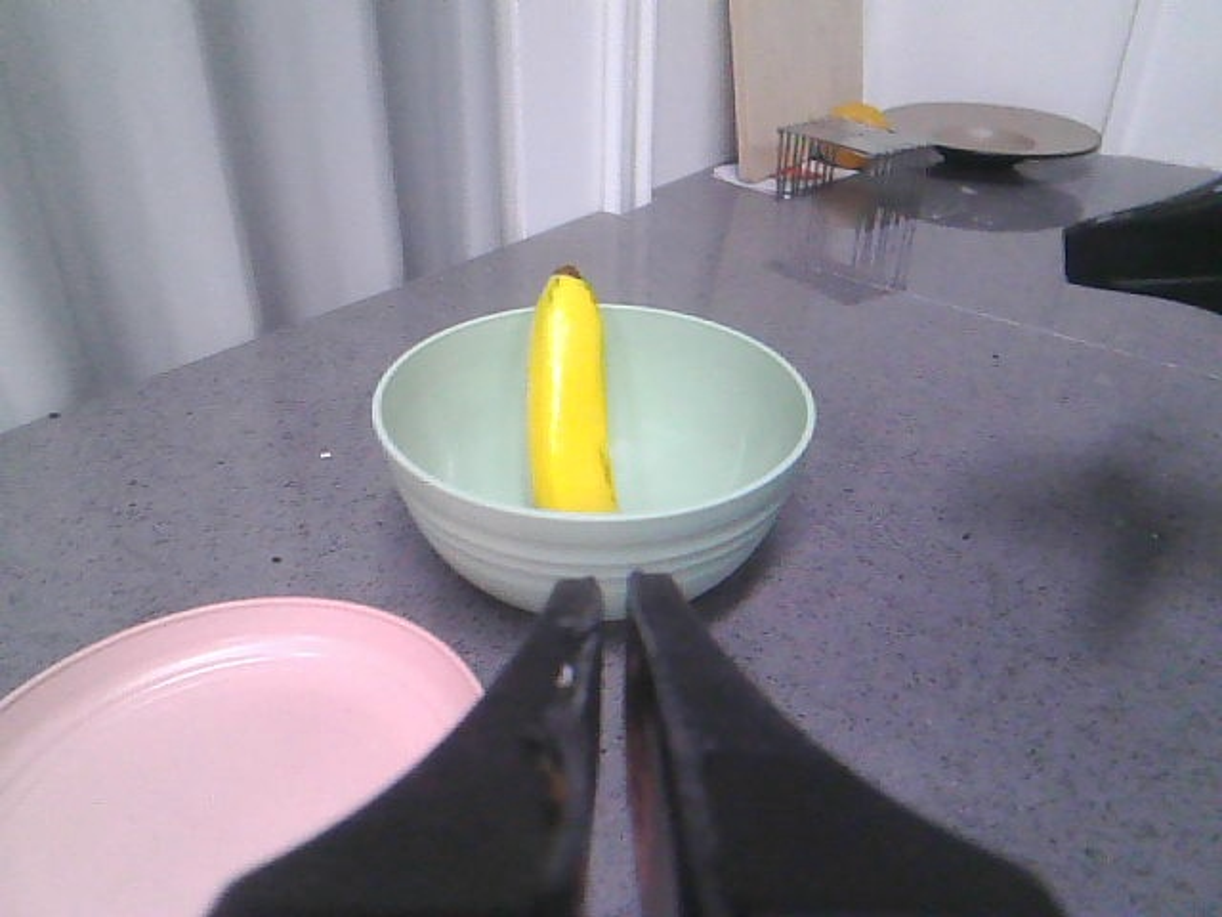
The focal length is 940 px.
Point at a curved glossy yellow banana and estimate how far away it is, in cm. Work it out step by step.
Position in the image: (566, 386)
Edge pixels: (527, 393), (605, 387)
Apparent size = √((605 − 527)² + (393 − 387)²) = 78 px
True size ≈ 3.9 cm
Distance from the camera = focal length × true size / apparent size = 940 × 3.9 / 78 = 47.0 cm
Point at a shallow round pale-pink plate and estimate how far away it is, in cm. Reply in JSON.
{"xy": [197, 744], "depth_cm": 36.3}
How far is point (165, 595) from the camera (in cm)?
43.8
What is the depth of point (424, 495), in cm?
36.1
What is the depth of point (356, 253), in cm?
75.0
